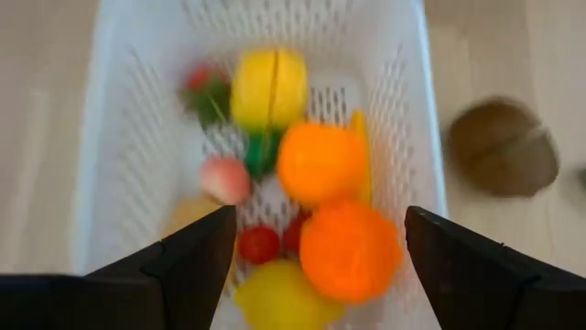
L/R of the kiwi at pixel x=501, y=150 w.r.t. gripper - right
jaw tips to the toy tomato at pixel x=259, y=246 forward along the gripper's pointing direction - 5 cm
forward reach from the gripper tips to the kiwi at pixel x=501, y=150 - 6 cm
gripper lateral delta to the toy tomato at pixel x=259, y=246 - left by 3 cm
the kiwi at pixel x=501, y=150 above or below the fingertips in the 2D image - above
